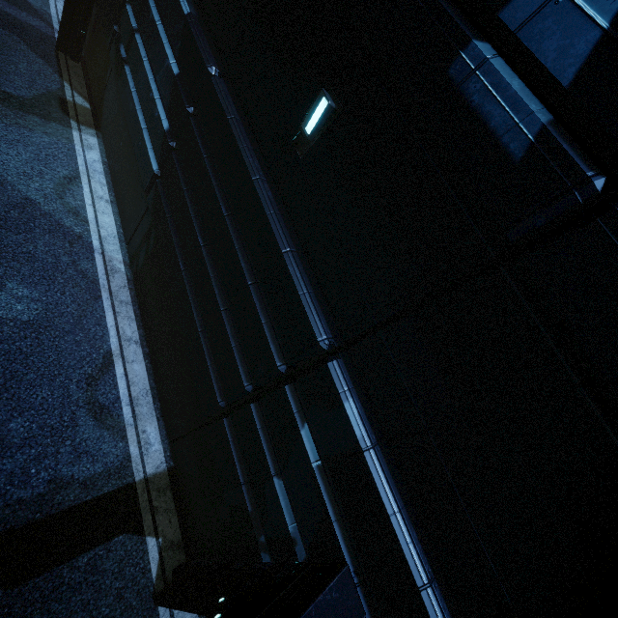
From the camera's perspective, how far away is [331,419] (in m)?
4.17

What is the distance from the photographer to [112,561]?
20.0ft

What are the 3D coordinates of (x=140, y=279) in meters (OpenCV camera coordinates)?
(-4.85, -0.85, 8.90)

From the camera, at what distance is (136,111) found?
848 centimetres

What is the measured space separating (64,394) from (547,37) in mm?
9569

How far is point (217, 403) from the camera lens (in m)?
5.96

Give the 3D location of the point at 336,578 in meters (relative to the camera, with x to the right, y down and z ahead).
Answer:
(0.34, 3.29, 3.77)

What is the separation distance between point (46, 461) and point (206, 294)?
15.0 feet

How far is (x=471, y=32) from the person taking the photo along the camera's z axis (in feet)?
10.1

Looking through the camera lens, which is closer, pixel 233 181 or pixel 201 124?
pixel 233 181

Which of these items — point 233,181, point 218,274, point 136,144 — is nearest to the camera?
point 233,181

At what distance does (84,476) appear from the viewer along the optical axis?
21.1 feet

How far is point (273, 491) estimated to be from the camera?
493 cm

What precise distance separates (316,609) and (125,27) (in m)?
13.9

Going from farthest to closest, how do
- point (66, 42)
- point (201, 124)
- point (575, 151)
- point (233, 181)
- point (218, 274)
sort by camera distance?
point (66, 42)
point (201, 124)
point (218, 274)
point (233, 181)
point (575, 151)

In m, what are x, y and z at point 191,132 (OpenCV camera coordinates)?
(-2.49, -3.74, 6.56)

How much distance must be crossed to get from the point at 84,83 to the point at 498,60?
15.1 metres

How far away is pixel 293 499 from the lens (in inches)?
183

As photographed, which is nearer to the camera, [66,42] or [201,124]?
[201,124]

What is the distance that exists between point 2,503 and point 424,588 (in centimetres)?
708

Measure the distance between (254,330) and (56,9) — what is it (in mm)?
17714

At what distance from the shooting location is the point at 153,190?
7820 millimetres

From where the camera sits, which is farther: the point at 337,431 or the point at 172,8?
the point at 172,8
